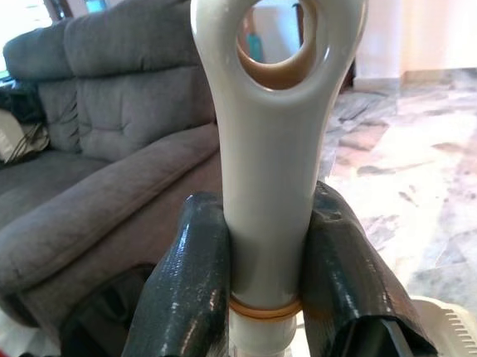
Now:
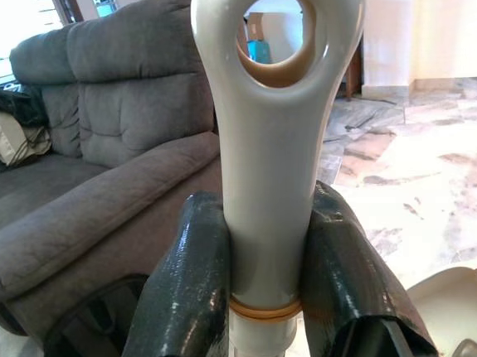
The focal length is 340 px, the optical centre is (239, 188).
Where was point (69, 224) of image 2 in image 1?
[79, 216]
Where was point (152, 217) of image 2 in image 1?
[159, 207]
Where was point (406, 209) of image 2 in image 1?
[401, 197]
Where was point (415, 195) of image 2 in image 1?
[409, 183]
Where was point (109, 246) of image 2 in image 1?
[118, 236]
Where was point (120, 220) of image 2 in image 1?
[129, 211]
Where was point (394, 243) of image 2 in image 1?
[391, 230]
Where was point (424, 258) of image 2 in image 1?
[421, 242]
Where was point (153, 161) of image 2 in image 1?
[159, 152]
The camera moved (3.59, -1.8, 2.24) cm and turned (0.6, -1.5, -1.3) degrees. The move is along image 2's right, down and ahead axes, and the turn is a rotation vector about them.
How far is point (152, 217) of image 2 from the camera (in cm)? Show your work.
In image 1: (159, 207)
Lens distortion: small
With the camera's turn undone = (159, 207) rotated by (-0.6, 1.5, 1.3) degrees = (168, 209)
Disparity in x = 168 - 152 = 16 px
Pixels from centre = 168 - 239 = -71 px
Depth = (focal length * move right - pixels from centre * move ahead) / disparity = (340 * 3.59 - (-71) * 2.24) / 16 = (1220.6 - (-159.04)) / 16 = 1379.64 / 16 = 86.2 cm
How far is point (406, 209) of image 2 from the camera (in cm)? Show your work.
In image 1: (401, 197)
Lens distortion: small
With the camera's turn undone = (401, 197) rotated by (-0.6, 1.5, 1.3) degrees = (412, 205)
Disparity in x = 412 - 406 = 6 px, too small to triangulate
Depth by eye: about 134.1 cm
